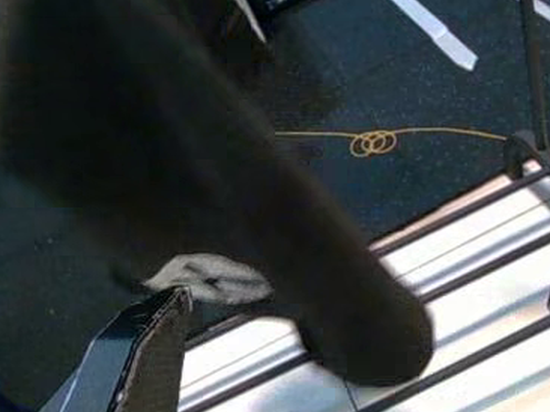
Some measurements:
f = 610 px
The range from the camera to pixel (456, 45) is 126.4 cm.
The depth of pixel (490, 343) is 76.4 cm.
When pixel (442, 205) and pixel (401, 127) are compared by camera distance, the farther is pixel (401, 127).
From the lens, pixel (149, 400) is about 8.8 cm away.
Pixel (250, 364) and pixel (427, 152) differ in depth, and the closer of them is pixel (250, 364).
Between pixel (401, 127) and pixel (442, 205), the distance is 24.3 cm.
